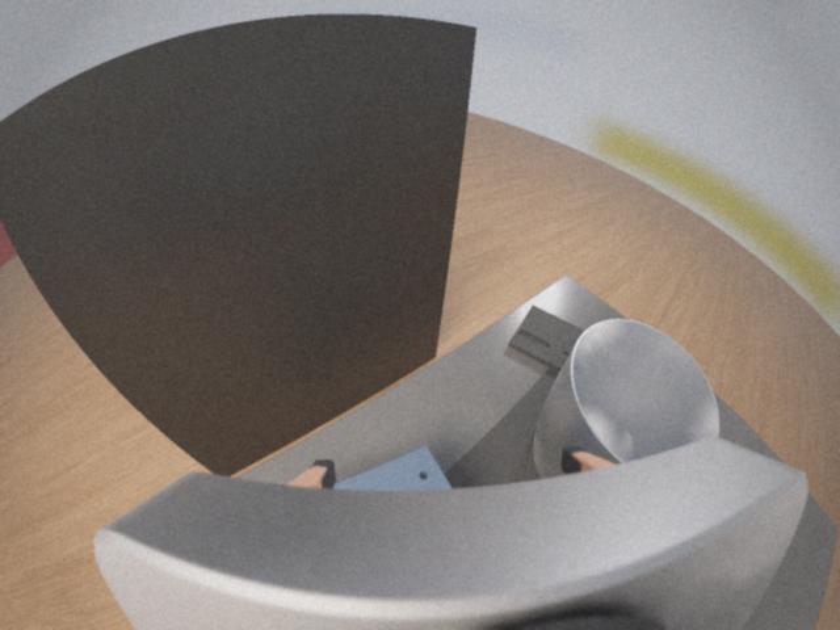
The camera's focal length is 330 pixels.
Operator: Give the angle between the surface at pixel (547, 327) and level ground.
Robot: 0°
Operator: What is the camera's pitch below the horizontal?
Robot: 45°
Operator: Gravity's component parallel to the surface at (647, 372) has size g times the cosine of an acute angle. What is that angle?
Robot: 3°
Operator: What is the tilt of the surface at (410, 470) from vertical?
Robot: 90°
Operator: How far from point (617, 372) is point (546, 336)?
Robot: 14 cm
